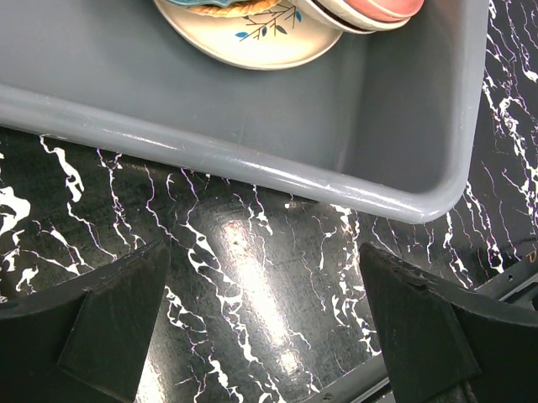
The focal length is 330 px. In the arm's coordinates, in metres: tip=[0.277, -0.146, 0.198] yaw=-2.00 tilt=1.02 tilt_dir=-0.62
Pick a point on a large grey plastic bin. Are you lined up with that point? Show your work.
Large grey plastic bin: pixel (365, 129)
Where the gripper would land if lowered vertically: (212, 246)
Offset right in the picture ≈ 0.157 m
Offset up in the picture ≈ 0.128 m
Picture right, in the arm's axes = (cos(yaw), sin(yaw)) = (cos(-2.00), sin(-2.00)) = (-0.416, -0.909)
Picture up, in the arm's axes = (-sin(yaw), cos(yaw)) = (0.909, -0.416)
Move = offset right × picture right + offset up × picture up = 0.157 × (-0.416, -0.909) + 0.128 × (0.909, -0.416) = (0.051, -0.196) m
Target = tip + move = (0.277, -0.146) + (0.051, -0.196) = (0.328, -0.342) m
Length of the move = √(0.051² + (-0.196)²) = 0.203 m
Lined up (within 0.02 m)? 0.203 ≥ 0.02, so no
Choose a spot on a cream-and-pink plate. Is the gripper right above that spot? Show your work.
Cream-and-pink plate: pixel (279, 38)
Where the gripper would land if lowered vertically: (212, 246)
Offset right in the picture ≈ 0.053 m
Offset up in the picture ≈ 0.204 m
Picture right, in the arm's axes = (cos(yaw), sin(yaw)) = (cos(-2.00), sin(-2.00)) = (-0.416, -0.909)
Picture up, in the arm's axes = (-sin(yaw), cos(yaw)) = (0.909, -0.416)
Move = offset right × picture right + offset up × picture up = 0.053 × (-0.416, -0.909) + 0.204 × (0.909, -0.416) = (0.163, -0.133) m
Target = tip + move = (0.277, -0.146) + (0.163, -0.133) = (0.440, -0.279) m
Length of the move = √(0.163² + (-0.133)²) = 0.210 m
Lined up (within 0.02 m)? 0.210 ≥ 0.02, so no
